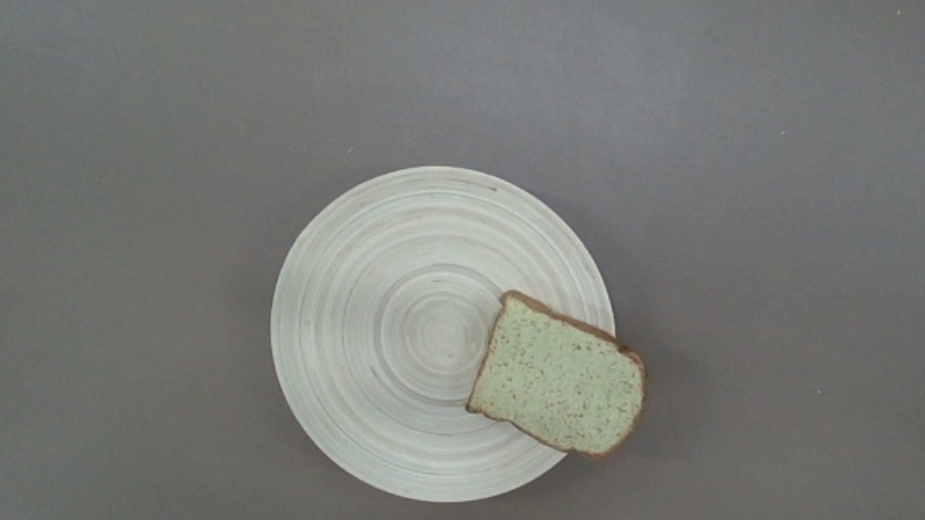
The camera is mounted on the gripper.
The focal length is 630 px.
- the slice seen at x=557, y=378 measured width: 13.7 centimeters
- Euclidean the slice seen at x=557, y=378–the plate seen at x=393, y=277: 16.8 centimeters
